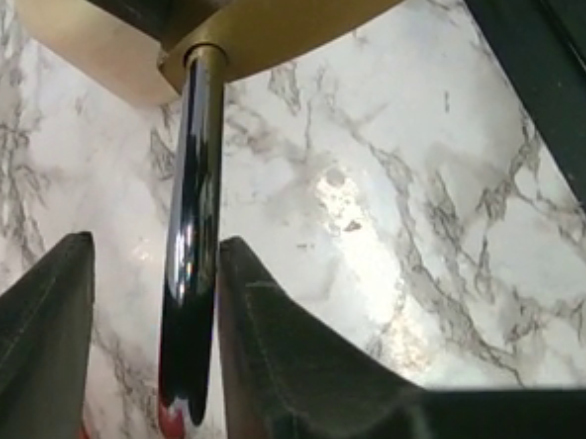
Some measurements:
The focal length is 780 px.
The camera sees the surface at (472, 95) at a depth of 43.9 cm.
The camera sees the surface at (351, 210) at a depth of 44.6 cm.
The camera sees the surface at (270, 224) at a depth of 46.1 cm.
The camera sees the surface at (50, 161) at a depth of 53.1 cm.
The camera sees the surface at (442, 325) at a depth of 41.5 cm.
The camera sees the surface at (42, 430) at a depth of 9.3 cm.
